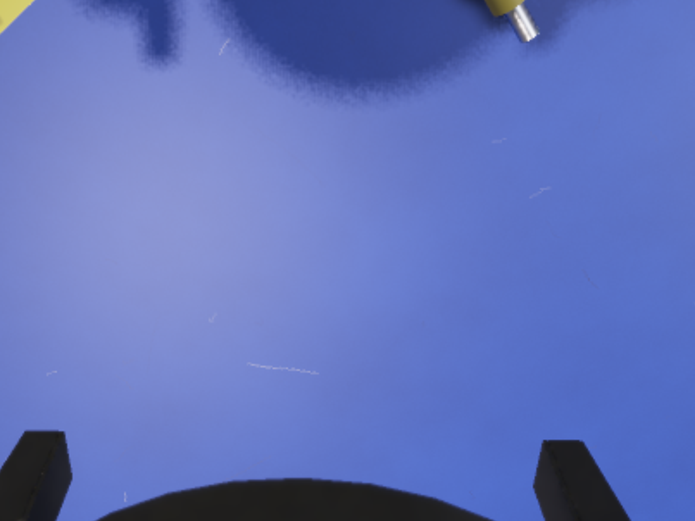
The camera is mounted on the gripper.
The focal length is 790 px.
Tell me whether the point at (149,209) is closer to the camera than the point at (145,439). Return a boolean.
True
From the camera, how far is the point at (95,81)?
21.2 centimeters
what depth is the point at (321,295) at
25.1 centimeters
Give me the range from the camera to the point at (690,87).
23.1 centimeters
Camera distance of the point at (675,135)?
23.7 centimeters
